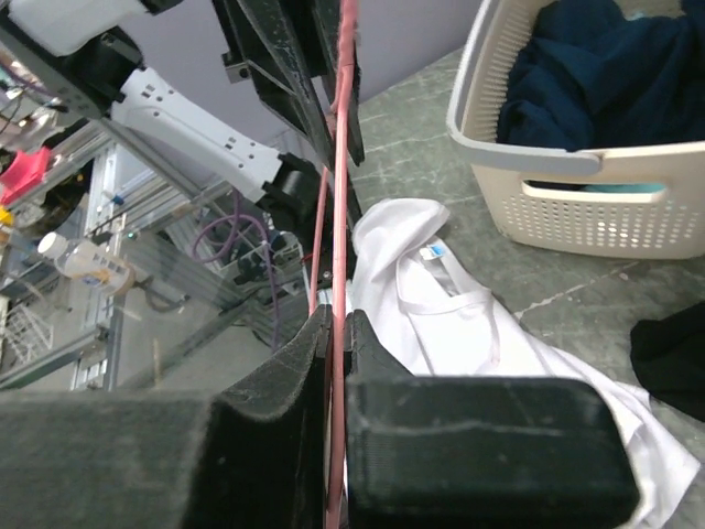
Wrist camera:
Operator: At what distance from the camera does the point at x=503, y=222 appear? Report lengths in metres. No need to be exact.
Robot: approx. 0.50 metres
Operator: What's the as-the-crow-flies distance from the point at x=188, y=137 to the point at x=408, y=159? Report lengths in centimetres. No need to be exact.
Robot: approx. 33 centimetres
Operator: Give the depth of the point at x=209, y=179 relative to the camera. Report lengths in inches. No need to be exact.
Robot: approx. 35 inches
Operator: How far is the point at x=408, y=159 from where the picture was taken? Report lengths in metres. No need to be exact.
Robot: approx. 0.69 metres
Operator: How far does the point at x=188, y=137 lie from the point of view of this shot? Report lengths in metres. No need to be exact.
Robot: approx. 0.52 metres
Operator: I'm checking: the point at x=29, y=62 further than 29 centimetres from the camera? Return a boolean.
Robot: true
